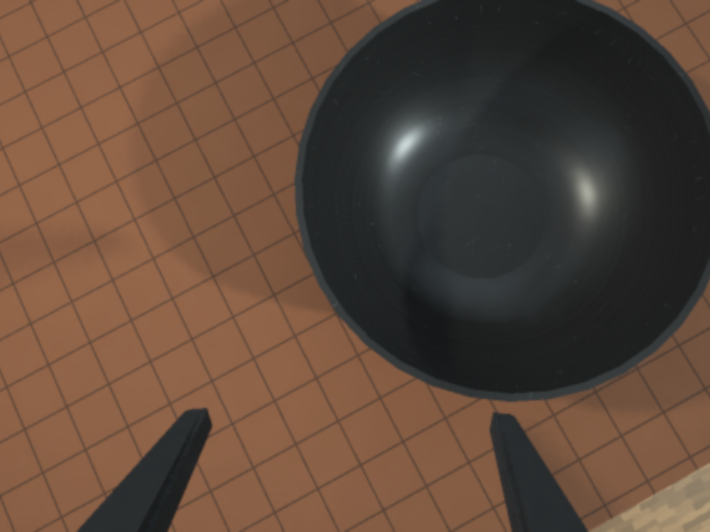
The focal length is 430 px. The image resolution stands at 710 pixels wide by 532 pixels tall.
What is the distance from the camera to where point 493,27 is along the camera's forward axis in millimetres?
191

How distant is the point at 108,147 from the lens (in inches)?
10.16

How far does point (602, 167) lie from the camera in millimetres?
205

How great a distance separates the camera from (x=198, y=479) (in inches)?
9.13

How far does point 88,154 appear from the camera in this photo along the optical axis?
0.26m

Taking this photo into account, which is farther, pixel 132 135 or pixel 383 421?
pixel 132 135

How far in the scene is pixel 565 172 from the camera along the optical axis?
0.22 metres

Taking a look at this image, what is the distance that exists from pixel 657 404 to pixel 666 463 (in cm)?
2.9

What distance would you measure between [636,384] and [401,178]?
16.2cm

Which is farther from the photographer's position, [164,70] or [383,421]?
[164,70]

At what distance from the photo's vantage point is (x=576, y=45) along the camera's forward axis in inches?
7.31

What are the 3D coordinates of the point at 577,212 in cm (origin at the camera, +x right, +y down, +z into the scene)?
(11.5, -2.8, 21.4)

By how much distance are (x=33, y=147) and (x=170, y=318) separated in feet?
0.42

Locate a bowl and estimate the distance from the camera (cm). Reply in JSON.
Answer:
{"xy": [511, 195], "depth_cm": 22.4}

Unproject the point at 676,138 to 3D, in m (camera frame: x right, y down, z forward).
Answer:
(0.137, -0.054, 0.173)

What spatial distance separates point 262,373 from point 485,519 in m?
0.14

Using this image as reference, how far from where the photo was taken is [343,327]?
231 mm
